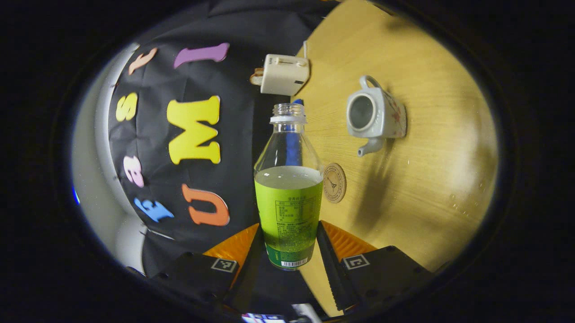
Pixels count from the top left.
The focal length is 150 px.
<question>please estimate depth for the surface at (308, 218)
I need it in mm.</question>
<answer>104 millimetres</answer>
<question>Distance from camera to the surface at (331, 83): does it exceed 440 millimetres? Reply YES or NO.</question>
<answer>NO</answer>
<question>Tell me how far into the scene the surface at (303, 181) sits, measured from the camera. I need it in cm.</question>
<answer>9.5 centimetres</answer>
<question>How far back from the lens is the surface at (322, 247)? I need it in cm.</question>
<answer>9.9 centimetres</answer>
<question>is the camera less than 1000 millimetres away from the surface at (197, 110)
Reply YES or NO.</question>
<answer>YES</answer>
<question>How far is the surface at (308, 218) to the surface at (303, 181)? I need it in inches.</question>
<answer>1.4 inches</answer>
